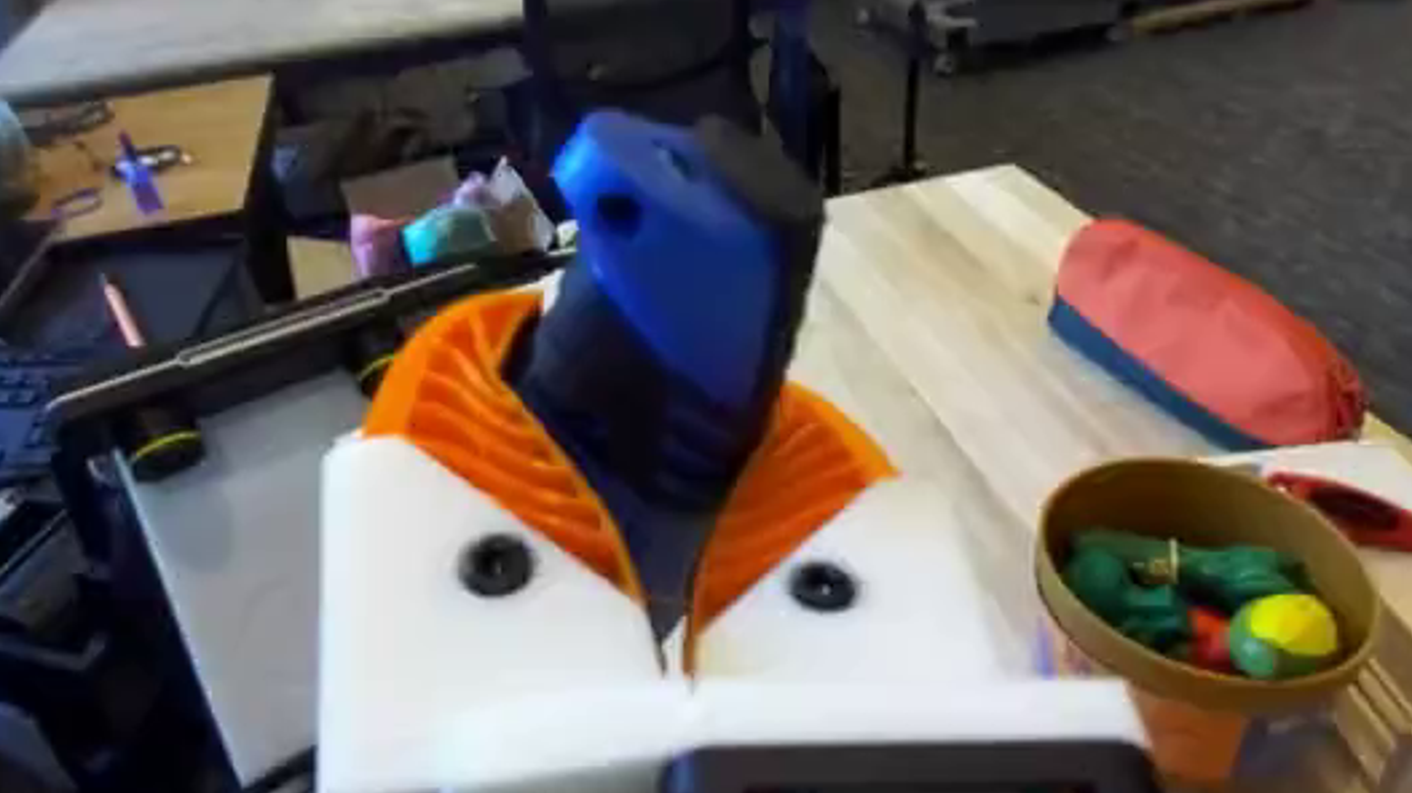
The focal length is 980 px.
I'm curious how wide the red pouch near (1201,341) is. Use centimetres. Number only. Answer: 10.0
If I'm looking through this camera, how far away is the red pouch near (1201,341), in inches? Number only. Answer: 25.6
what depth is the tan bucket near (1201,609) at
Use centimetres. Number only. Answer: 46.5
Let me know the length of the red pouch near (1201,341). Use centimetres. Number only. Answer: 22.8
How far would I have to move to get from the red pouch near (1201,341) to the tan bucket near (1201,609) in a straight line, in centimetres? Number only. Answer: 24.5
